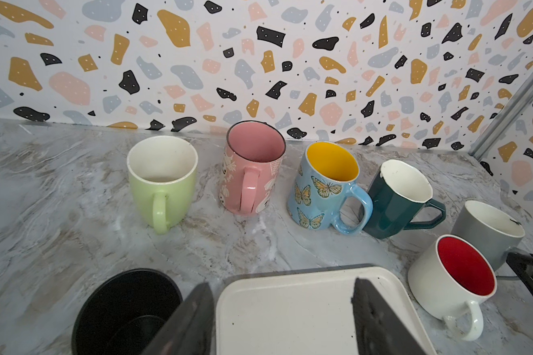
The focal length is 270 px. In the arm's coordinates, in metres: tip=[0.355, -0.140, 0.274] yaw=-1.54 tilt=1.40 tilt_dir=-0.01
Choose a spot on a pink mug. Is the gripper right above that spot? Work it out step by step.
Pink mug: at (255, 148)
Where the gripper would land: below the image
Error right in the image ≈ 0.001 m
Error up in the image ≈ 0.297 m
Image right, in the arm's axes = (cos(yaw), sin(yaw)) = (cos(-1.54), sin(-1.54)) = (0.031, -1.000)
Image up, in the arm's axes = (-sin(yaw), cos(yaw)) = (1.000, 0.031)
Move = error right × image right + error up × image up = 0.001 × (0.031, -1.000) + 0.297 × (1.000, 0.031) = (0.297, 0.008) m
New position = tip + move = (0.355, -0.140) + (0.297, 0.008) = (0.652, -0.132) m
Length of the move = √(0.297² + 0.008²) = 0.297 m
Lined up (within 0.02 m)? 0.297 ≥ 0.02, so no
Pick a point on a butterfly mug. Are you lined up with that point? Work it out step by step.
Butterfly mug: at (325, 182)
Where the gripper would land: below the image
Error right in the image ≈ 0.102 m
Error up in the image ≈ 0.228 m
Image right, in the arm's axes = (cos(yaw), sin(yaw)) = (cos(-1.54), sin(-1.54)) = (0.031, -1.000)
Image up, in the arm's axes = (-sin(yaw), cos(yaw)) = (1.000, 0.031)
Move = error right × image right + error up × image up = 0.102 × (0.031, -1.000) + 0.228 × (1.000, 0.031) = (0.231, -0.095) m
New position = tip + move = (0.355, -0.140) + (0.231, -0.095) = (0.586, -0.235) m
Length of the move = √(0.231² + (-0.095)²) = 0.250 m
Lined up (within 0.02 m)? 0.250 ≥ 0.02, so no
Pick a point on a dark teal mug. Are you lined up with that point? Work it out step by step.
Dark teal mug: at (406, 180)
Where the gripper would land: below the image
Error right in the image ≈ 0.258 m
Error up in the image ≈ 0.284 m
Image right, in the arm's axes = (cos(yaw), sin(yaw)) = (cos(-1.54), sin(-1.54)) = (0.031, -1.000)
Image up, in the arm's axes = (-sin(yaw), cos(yaw)) = (1.000, 0.031)
Move = error right × image right + error up × image up = 0.258 × (0.031, -1.000) + 0.284 × (1.000, 0.031) = (0.292, -0.249) m
New position = tip + move = (0.355, -0.140) + (0.292, -0.249) = (0.647, -0.389) m
Length of the move = √(0.292² + (-0.249)²) = 0.384 m
Lined up (within 0.02 m)? 0.384 ≥ 0.02, so no
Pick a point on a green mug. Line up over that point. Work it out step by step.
Green mug: at (163, 158)
Where the gripper would land: below the image
Error right in the image ≈ -0.123 m
Error up in the image ≈ 0.249 m
Image right, in the arm's axes = (cos(yaw), sin(yaw)) = (cos(-1.54), sin(-1.54)) = (0.031, -1.000)
Image up, in the arm's axes = (-sin(yaw), cos(yaw)) = (1.000, 0.031)
Move = error right × image right + error up × image up = -0.123 × (0.031, -1.000) + 0.249 × (1.000, 0.031) = (0.245, 0.131) m
New position = tip + move = (0.355, -0.140) + (0.245, 0.131) = (0.600, -0.009) m
Length of the move = √(0.245² + 0.131²) = 0.278 m
Lined up to begin with (within 0.02 m)? 0.278 ≥ 0.02, so no
